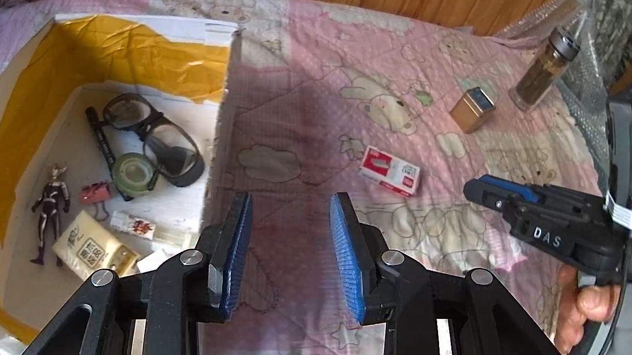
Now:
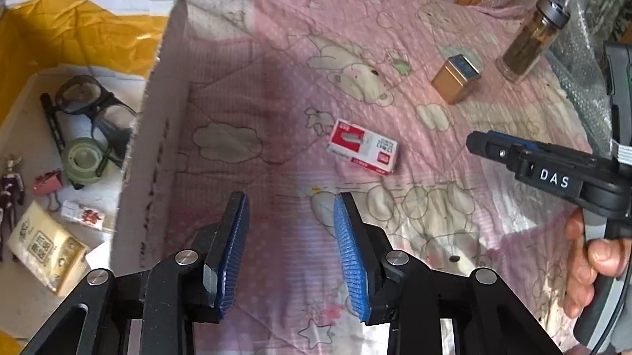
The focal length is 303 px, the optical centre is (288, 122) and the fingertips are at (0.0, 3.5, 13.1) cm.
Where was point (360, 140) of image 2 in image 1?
[388, 165]
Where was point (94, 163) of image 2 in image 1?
[145, 177]
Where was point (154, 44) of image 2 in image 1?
[206, 71]
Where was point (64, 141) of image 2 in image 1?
[113, 155]
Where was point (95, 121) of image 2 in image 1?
[146, 138]
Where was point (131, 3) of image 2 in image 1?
[187, 32]
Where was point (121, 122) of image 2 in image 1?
[170, 140]
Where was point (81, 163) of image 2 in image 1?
[132, 177]
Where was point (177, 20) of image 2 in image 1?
[235, 53]
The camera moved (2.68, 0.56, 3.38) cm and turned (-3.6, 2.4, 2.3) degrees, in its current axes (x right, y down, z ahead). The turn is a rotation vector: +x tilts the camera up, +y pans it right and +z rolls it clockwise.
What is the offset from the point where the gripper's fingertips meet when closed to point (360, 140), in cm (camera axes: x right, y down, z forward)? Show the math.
Match in image 1: (388, 165)
Lens distortion: too large to triangulate
Estimated depth ≈ 29.5 cm
Right of the camera = (x - centre x) × depth / focal length = (360 - 288) × 29.5 / 303 = 7.0 cm
Down from the camera = (y - centre y) × depth / focal length = (140 - 122) × 29.5 / 303 = 1.8 cm
Offset = (right, down, depth) - fingertips = (7.0, 1.8, 29.5) - (0.0, 3.5, 13.1) = (7.0, -1.7, 16.4) cm
If I closed now, would that point be between the fingertips? no
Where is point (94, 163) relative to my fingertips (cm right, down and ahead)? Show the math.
Match in image 1: (145, 177)
Lens distortion: too large to triangulate
Estimated depth ≈ 23.4 cm
Right of the camera ≈ -17.8 cm
Down from the camera ≈ 3.8 cm
Offset = (right, down, depth) - fingertips = (-17.8, 3.8, 23.4) - (0.0, 3.5, 13.1) = (-17.8, 0.3, 10.3) cm
If I closed now, would that point be between the fingertips? no
